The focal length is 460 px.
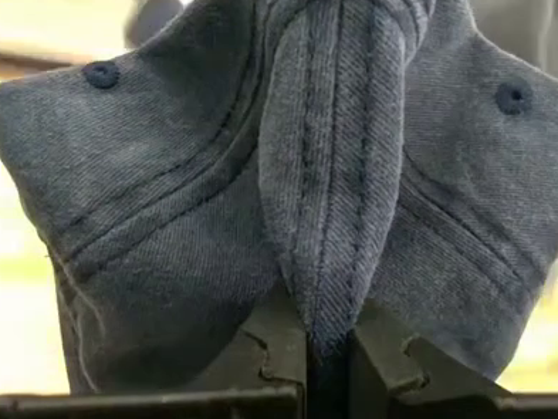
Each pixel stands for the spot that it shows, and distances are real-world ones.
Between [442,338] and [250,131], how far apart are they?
0.067 m

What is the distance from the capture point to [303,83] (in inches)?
3.72

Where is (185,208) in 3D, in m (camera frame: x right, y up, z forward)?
(-0.022, 0.000, 0.109)

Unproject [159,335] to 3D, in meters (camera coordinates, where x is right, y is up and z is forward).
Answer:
(-0.028, -0.030, 0.107)

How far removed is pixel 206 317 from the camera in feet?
0.346

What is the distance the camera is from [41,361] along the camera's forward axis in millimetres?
369

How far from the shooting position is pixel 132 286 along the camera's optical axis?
104 millimetres

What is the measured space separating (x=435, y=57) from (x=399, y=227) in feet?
0.149

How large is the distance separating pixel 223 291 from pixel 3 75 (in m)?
0.443

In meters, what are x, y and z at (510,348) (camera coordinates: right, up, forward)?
(0.056, -0.034, 0.110)

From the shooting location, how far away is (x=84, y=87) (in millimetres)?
117

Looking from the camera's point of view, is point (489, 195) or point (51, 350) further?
point (51, 350)

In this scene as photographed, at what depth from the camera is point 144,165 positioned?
0.367 ft

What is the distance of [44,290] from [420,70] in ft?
1.229

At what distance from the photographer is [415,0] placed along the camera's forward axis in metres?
0.099

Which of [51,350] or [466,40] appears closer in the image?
[466,40]

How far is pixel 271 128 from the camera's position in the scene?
0.317 ft

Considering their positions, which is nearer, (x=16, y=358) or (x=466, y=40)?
(x=466, y=40)

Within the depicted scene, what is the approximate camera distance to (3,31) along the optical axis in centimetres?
45.5

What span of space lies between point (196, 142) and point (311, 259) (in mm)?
45

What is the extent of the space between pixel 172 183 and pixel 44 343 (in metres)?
0.334
